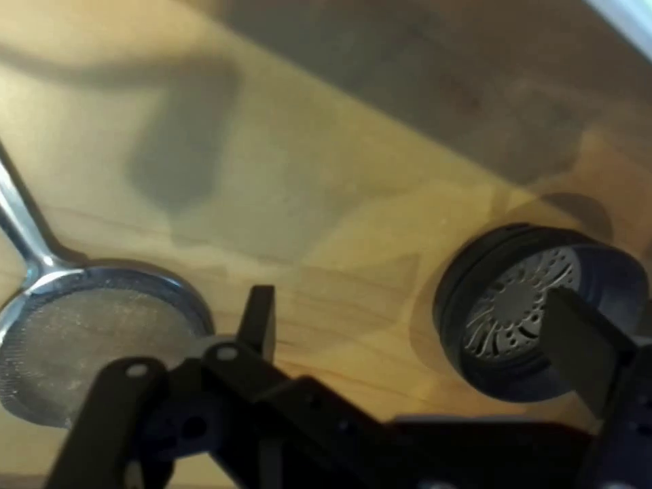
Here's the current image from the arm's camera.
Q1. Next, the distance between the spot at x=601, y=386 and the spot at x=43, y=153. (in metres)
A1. 0.166

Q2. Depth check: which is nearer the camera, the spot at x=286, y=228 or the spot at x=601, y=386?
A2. spot at x=601, y=386

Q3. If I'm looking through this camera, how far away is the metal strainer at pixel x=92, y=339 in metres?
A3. 0.176

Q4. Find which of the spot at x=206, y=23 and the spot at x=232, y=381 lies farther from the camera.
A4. spot at x=206, y=23

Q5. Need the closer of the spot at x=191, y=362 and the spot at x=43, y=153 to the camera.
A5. spot at x=191, y=362

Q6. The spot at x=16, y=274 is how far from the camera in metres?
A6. 0.157

